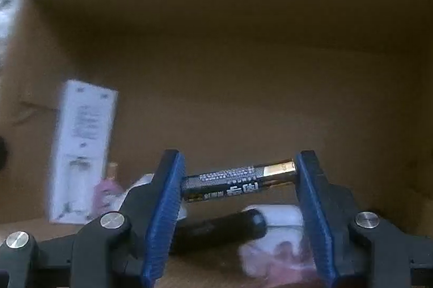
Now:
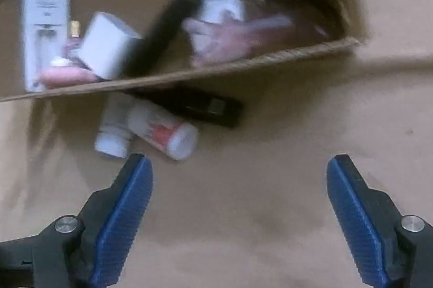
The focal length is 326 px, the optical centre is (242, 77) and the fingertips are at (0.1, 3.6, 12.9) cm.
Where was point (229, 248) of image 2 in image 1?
out of view
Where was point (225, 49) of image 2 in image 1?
[273, 278]
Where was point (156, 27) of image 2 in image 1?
[205, 228]
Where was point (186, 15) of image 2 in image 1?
[243, 240]
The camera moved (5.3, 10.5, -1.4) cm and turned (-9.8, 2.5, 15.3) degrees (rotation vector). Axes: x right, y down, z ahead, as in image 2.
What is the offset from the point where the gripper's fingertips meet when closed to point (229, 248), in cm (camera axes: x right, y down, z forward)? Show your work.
Match in image 1: out of view, so can't triangulate
Depth ≈ 18.4 cm
Right of the camera ≈ -0.8 cm
Down from the camera ≈ 10.7 cm
From the fingertips = (right, down, depth) - fingertips = (-0.8, 10.7, 18.4) - (0.1, 3.6, 12.9) = (-0.9, 7.1, 5.5) cm
Between the fingers? no
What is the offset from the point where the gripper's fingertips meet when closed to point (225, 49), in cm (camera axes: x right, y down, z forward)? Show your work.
Match in image 1: (273, 278)
Lens distortion: too large to triangulate
Depth ≈ 20.9 cm
Right of the camera = (x - centre x) * depth / focal length = (225 - 242) * 20.9 / 326 = -1.1 cm
Down from the camera = (y - centre y) * depth / focal length = (49 - 77) * 20.9 / 326 = -1.8 cm
From the fingertips = (right, down, depth) - fingertips = (-1.1, -1.8, 20.9) - (0.1, 3.6, 12.9) = (-1.2, -5.4, 8.0) cm
Between the fingers? no
